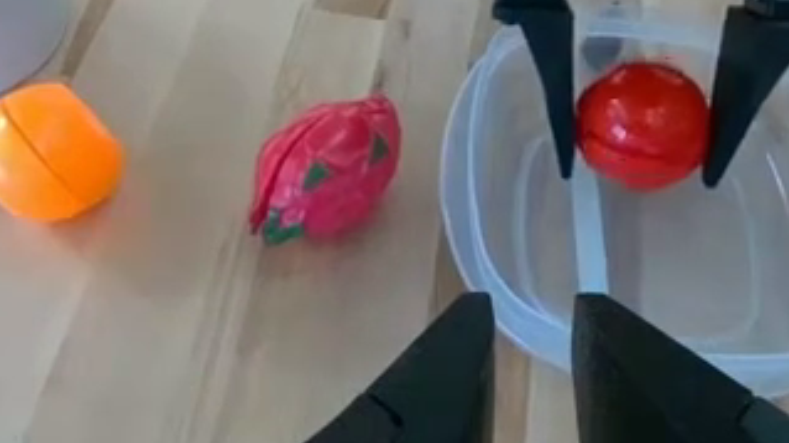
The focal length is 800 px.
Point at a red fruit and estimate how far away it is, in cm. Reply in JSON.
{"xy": [644, 127], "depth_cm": 31.2}
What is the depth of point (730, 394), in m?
0.075
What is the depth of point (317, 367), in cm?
30.5
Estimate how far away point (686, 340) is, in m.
0.326
